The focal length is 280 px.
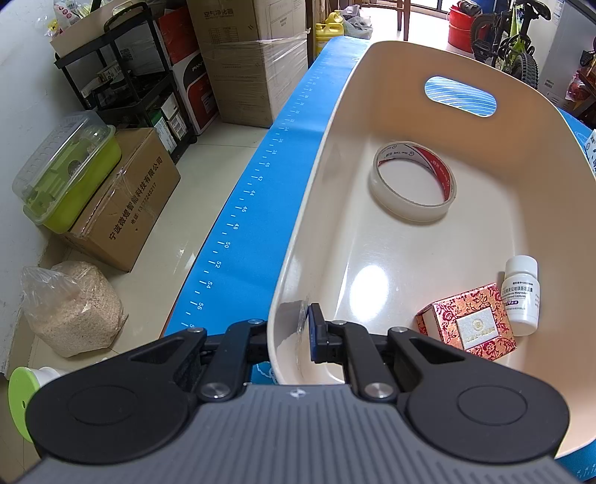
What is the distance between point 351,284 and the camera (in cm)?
20.9

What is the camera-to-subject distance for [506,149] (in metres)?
0.23

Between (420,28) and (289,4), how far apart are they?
1632 mm

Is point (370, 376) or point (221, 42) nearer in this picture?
point (370, 376)

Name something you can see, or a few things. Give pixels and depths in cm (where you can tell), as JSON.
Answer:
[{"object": "cream plastic basket", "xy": [317, 194]}, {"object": "red patterned box", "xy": [468, 322], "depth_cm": 15.6}, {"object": "white pill bottle", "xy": [522, 294], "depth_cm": 15.6}]

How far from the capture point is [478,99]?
33.7 cm

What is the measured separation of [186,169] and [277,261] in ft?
2.72

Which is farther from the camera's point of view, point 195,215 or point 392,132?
point 195,215

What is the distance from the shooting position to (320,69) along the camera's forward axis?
1.221ft

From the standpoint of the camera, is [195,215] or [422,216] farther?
[195,215]

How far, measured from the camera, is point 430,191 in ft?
0.81

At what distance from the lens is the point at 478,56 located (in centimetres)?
68.8

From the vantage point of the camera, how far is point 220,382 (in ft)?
0.20

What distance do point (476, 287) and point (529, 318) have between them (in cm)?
6.0

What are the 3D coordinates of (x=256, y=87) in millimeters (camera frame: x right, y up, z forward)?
(-140, 528, 830)

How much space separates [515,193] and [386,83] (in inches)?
7.23

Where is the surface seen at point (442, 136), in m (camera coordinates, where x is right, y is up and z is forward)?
(0.160, 0.118, 0.260)

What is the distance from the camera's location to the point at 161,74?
2.389 ft
